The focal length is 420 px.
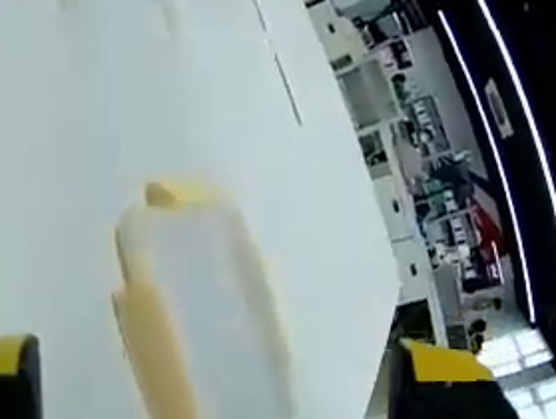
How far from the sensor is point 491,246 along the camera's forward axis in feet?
15.697

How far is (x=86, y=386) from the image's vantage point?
16.7 cm

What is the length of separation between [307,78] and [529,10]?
13.546 feet

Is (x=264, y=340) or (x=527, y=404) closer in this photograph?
(x=264, y=340)

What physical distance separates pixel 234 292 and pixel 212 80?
208 millimetres

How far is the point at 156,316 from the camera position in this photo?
0.211m

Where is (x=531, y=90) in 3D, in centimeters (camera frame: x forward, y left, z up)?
(421.1, -308.0, 128.4)

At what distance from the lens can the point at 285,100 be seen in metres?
0.629

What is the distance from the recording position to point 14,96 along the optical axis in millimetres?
169

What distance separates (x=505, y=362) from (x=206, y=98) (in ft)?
18.662

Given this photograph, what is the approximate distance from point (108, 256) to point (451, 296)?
4234 mm

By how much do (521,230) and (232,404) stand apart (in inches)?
209.80

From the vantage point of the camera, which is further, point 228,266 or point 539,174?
point 539,174

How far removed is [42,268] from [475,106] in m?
5.069

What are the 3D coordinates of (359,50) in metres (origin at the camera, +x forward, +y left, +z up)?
(2.535, -0.551, 0.999)

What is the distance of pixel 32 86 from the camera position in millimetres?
181

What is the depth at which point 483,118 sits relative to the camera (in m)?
4.437

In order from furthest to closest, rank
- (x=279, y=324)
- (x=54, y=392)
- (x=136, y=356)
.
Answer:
(x=279, y=324) → (x=136, y=356) → (x=54, y=392)

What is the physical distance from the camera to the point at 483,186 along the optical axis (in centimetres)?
466.0

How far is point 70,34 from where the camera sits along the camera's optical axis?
0.217 metres

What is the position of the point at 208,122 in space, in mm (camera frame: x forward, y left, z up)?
(358, 60, 76)

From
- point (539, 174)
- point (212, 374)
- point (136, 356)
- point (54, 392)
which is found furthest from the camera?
point (539, 174)
